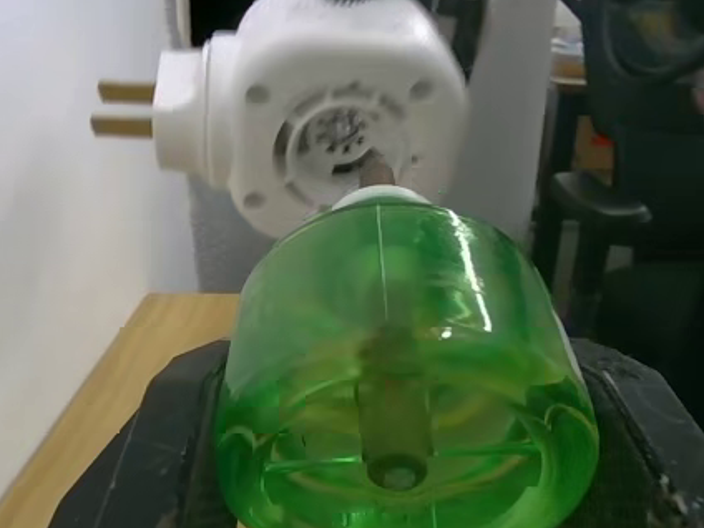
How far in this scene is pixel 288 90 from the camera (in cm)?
13.5

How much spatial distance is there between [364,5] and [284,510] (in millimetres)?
111

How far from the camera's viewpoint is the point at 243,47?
0.138 meters

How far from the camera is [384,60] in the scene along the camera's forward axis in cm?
13.4

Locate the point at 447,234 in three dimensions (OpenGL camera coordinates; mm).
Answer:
(11, 3, -79)

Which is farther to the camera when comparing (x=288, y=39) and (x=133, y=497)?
(x=288, y=39)

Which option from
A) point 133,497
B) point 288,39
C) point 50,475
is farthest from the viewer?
point 50,475

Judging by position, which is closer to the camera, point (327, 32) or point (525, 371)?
point (525, 371)

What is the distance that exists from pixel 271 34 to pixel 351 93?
0.065 feet

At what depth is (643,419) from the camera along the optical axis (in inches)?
2.72

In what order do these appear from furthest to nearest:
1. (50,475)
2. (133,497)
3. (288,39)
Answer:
(50,475), (288,39), (133,497)

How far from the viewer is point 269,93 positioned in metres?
0.136

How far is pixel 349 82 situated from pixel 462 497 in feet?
0.294

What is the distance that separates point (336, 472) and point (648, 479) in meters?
0.032

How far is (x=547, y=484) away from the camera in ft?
0.238

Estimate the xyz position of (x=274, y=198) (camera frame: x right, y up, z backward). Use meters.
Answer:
(-0.018, 0.015, -0.148)

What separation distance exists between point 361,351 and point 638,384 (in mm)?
34

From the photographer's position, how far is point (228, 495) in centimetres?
7.3

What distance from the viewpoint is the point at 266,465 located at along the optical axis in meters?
0.071

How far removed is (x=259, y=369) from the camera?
68 mm

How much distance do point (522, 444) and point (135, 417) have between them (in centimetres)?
4.3

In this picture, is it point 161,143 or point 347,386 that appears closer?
point 347,386

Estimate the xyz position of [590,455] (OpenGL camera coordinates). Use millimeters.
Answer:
(26, -21, -70)
